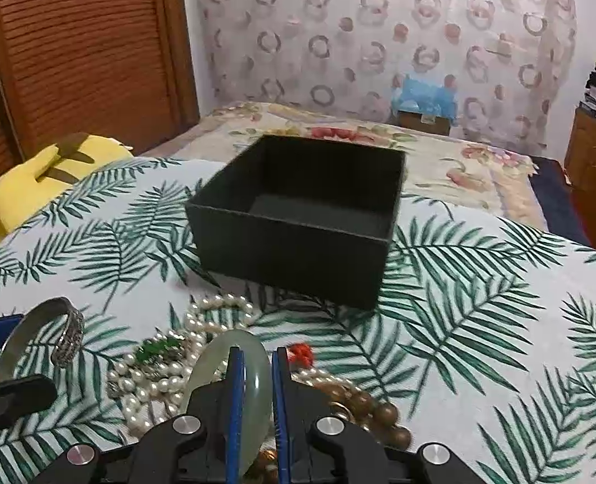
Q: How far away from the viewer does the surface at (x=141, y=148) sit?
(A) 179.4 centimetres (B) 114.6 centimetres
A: B
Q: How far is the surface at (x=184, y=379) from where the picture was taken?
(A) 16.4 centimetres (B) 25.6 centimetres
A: A
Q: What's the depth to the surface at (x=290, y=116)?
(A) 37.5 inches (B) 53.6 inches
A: B
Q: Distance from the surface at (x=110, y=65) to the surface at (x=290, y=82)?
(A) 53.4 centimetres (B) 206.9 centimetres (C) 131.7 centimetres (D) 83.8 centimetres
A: C
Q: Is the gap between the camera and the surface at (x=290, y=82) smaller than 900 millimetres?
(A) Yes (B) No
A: B
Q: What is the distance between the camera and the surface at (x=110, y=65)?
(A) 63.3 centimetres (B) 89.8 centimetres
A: B
